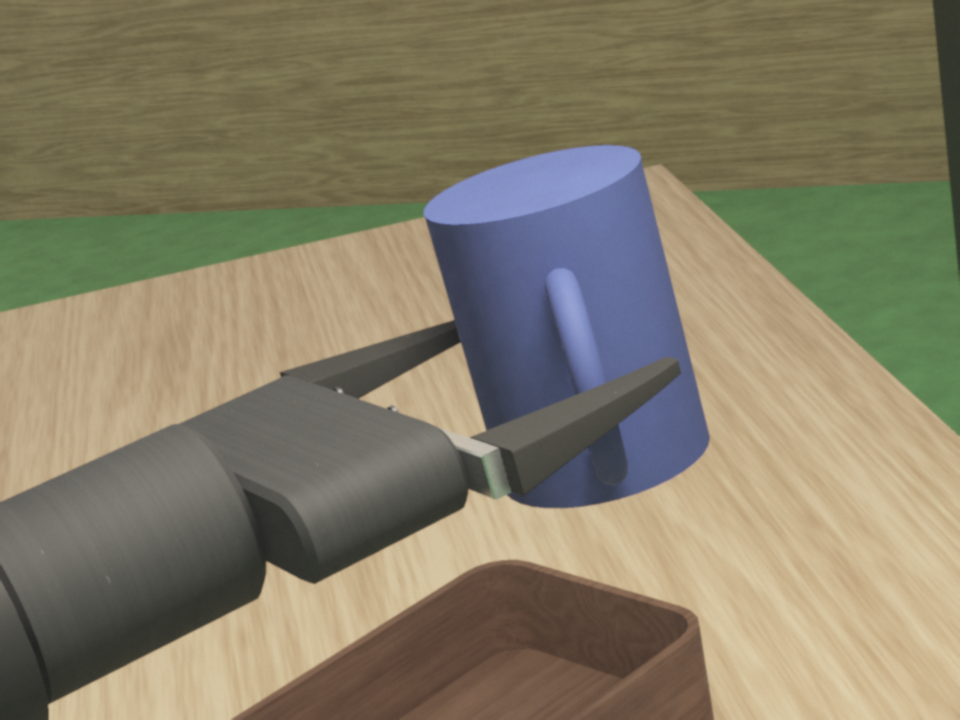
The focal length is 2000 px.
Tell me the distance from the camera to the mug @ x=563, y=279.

The camera is 586 millimeters from the mug @ x=563, y=279.

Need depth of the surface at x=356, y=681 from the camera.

Approximately 977 millimeters.

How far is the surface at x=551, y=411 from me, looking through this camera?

Roughly 559 millimeters from the viewpoint.

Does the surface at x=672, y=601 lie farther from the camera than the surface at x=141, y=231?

no

